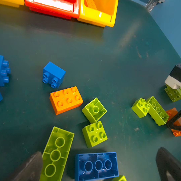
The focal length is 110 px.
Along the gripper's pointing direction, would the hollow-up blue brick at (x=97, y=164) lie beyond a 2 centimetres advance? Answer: yes
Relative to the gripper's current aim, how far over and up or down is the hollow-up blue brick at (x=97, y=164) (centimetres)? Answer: right 0.1 centimetres, down 8.2 centimetres
